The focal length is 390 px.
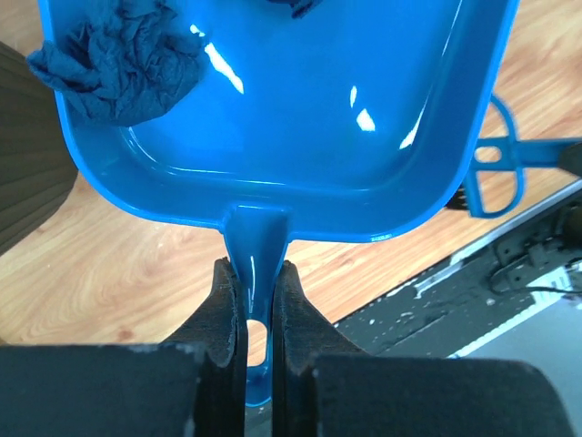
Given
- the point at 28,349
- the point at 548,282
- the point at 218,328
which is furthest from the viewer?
the point at 548,282

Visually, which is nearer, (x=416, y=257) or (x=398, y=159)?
(x=398, y=159)

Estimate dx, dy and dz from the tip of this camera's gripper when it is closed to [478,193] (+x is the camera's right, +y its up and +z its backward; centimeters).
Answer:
(16.2, 3.9, -17.7)

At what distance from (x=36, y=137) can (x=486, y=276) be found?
485 millimetres

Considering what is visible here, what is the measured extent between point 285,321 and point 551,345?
1.877ft

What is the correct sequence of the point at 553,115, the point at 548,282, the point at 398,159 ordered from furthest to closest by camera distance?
1. the point at 548,282
2. the point at 553,115
3. the point at 398,159

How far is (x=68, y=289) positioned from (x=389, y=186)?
384mm

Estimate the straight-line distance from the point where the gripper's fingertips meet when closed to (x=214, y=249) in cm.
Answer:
27.8

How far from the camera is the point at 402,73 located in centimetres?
11.6

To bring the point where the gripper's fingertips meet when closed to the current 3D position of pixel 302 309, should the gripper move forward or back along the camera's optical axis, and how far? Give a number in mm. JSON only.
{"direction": "back", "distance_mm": 53}

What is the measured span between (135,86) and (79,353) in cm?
10.4

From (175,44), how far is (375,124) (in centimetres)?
6.5

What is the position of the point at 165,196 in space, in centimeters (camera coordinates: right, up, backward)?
(-4.1, 0.7, -12.4)

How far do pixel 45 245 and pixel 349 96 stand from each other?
0.38 metres

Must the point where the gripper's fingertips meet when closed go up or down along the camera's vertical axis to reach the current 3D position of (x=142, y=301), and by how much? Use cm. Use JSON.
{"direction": "down", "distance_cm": 7.1}

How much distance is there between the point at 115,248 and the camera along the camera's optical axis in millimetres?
396

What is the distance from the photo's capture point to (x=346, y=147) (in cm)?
12.7

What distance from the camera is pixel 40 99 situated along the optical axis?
0.28m

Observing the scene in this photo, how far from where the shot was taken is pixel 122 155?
126 millimetres

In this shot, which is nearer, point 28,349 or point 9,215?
point 28,349

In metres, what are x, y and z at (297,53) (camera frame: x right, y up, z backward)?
(0.002, 0.048, -0.115)

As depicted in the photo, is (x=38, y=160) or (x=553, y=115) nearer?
(x=38, y=160)

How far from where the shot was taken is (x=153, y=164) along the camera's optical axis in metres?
0.13

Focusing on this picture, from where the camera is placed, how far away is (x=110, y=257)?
39.7cm

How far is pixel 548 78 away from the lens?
452 millimetres

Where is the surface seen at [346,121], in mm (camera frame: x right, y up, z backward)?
(17, 30, -123)

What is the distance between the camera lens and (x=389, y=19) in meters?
0.11
